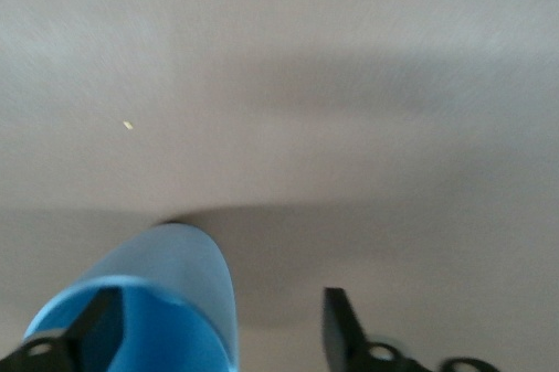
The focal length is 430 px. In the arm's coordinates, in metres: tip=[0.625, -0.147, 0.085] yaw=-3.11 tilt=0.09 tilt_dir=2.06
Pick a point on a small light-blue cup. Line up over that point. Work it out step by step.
Small light-blue cup: at (170, 268)
Spot straight below the gripper: (222, 318)
Gap right in the picture ≈ -0.022 m
Gap up in the picture ≈ 0.015 m
Picture right, in the arm's axes = (cos(yaw), sin(yaw)) = (cos(-3.11), sin(-3.11)) = (-1.000, -0.032)
Picture up, in the arm's axes = (-sin(yaw), cos(yaw)) = (0.032, -1.000)
Move = gap right · picture right + gap up · picture up = -0.022 · (-1.000, -0.032) + 0.015 · (0.032, -1.000) = (0.022, -0.014) m
New position = tip + move = (0.625, -0.147) + (0.022, -0.014) = (0.647, -0.161) m
Distance to move = √(0.022² + (-0.014)²) = 0.026 m
Lined up to begin with (within 0.02 m)? 0.026 ≥ 0.02, so no
